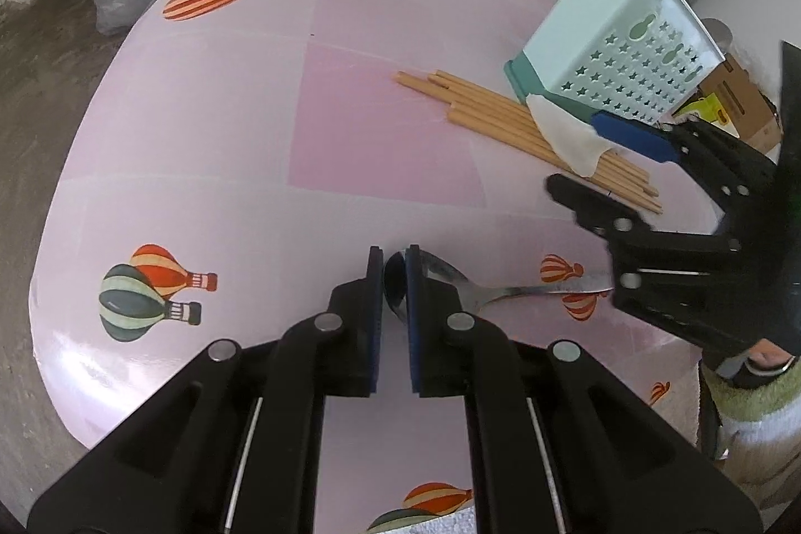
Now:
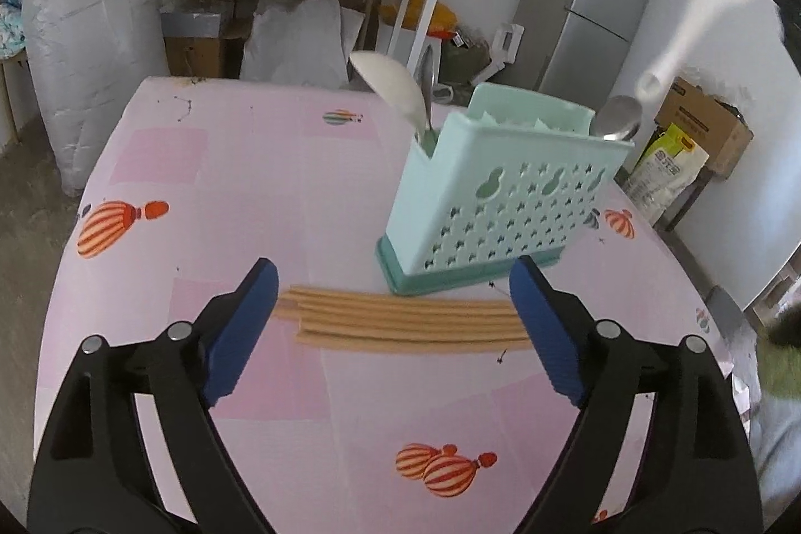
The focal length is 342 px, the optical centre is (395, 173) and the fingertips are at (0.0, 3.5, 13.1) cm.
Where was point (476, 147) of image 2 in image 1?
out of view
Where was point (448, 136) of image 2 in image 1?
out of view
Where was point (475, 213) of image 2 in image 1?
[620, 50]
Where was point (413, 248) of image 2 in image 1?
[561, 65]
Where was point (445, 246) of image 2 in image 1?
[587, 72]
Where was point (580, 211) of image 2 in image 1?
[671, 98]
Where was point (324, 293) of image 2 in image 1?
[469, 85]
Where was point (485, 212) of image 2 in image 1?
[626, 53]
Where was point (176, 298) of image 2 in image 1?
[310, 59]
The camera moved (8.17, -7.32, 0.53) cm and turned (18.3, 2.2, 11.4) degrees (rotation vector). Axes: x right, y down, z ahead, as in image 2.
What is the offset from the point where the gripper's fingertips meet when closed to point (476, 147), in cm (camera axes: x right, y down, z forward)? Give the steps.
Same point in image 1: out of view, so can't triangulate
Estimated depth ≈ 16.6 cm
Right of the camera = (x - centre x) * depth / focal length = (476 - 395) * 16.6 / 342 = 3.9 cm
Down from the camera = (y - centre y) * depth / focal length = (147 - 173) * 16.6 / 342 = -1.3 cm
Offset = (right, down, depth) - fingertips = (3.9, -1.3, 16.6) - (0.0, 3.5, 13.1) = (3.9, -4.8, 3.5) cm
Between the fingers? no
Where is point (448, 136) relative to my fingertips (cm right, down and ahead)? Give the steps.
Same point in image 1: out of view, so can't triangulate
Estimated depth ≈ 17.3 cm
Right of the camera = (x - centre x) * depth / focal length = (448 - 395) * 17.3 / 342 = 2.7 cm
Down from the camera = (y - centre y) * depth / focal length = (136 - 173) * 17.3 / 342 = -1.9 cm
Offset = (right, down, depth) - fingertips = (2.7, -1.9, 17.3) - (0.0, 3.5, 13.1) = (2.7, -5.4, 4.2) cm
Between the fingers? no
